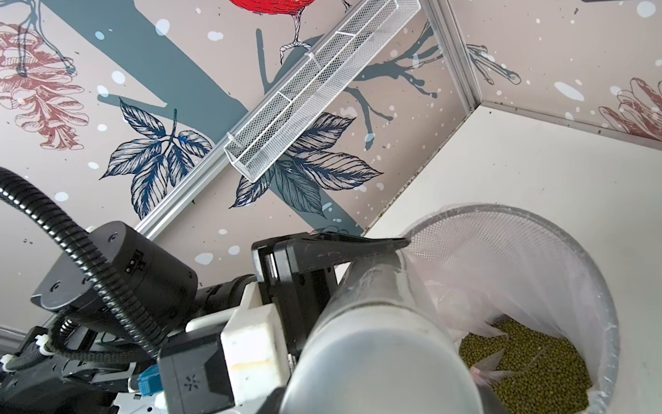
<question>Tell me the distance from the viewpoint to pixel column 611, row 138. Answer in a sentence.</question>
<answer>In this image, the depth of pixel column 611, row 138 is roughly 52.7 centimetres.</answer>
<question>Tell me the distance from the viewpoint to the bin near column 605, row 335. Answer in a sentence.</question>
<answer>In this image, the depth of the bin near column 605, row 335 is roughly 19.4 centimetres.</answer>
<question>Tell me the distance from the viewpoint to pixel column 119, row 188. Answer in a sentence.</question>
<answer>In this image, the depth of pixel column 119, row 188 is roughly 63.5 centimetres.</answer>
